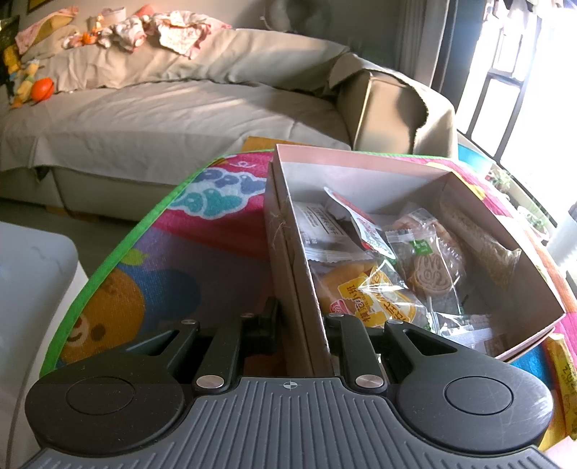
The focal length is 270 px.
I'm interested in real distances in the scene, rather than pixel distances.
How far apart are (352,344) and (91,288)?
159 millimetres

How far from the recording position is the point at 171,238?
19.5 centimetres

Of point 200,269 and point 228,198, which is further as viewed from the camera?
point 228,198

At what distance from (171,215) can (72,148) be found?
79.2cm

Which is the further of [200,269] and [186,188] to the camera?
[186,188]

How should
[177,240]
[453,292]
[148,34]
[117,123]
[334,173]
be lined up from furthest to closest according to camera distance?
[148,34] → [117,123] → [334,173] → [177,240] → [453,292]

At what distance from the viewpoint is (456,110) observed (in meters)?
1.021

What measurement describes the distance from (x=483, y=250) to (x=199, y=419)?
226 millimetres

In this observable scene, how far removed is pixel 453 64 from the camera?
0.768 meters

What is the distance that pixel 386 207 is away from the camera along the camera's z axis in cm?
24.8

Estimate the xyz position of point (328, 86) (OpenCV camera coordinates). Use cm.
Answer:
(16.0, -61.7, 97.3)

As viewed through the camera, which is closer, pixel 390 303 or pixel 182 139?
pixel 390 303

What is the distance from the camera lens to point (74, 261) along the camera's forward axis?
1.009 ft

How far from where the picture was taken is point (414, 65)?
2.677 ft

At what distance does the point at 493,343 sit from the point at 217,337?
0.588 feet

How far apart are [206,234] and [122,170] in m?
0.682

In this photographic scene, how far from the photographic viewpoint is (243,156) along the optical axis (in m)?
0.319

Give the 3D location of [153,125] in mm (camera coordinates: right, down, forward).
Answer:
(-370, -307, 626)

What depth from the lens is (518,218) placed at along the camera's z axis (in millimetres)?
360

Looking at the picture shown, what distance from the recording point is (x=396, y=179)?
23.6cm

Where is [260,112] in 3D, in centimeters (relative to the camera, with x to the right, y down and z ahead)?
(-8.3, -36.5, 72.6)

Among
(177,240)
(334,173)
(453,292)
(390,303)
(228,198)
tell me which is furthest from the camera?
(228,198)

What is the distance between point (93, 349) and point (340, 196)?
0.208 metres
